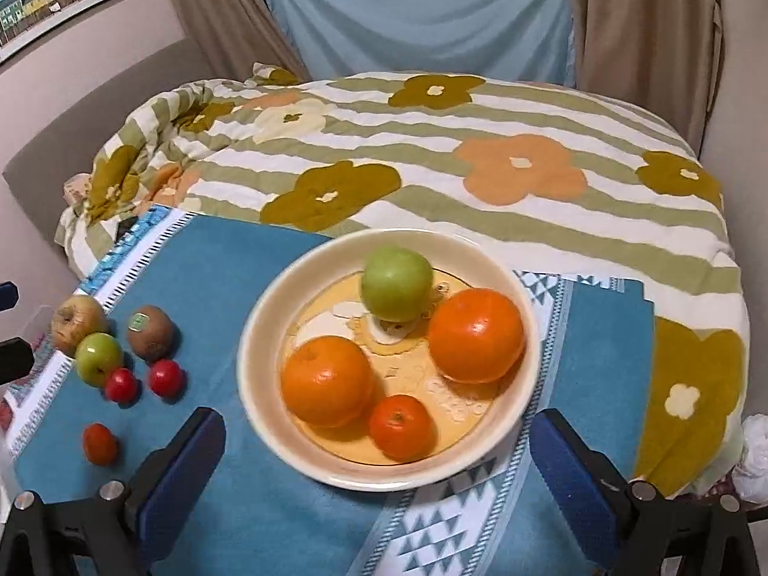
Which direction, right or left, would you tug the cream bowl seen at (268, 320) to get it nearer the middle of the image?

Right.

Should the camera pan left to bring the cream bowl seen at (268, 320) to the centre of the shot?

Yes.

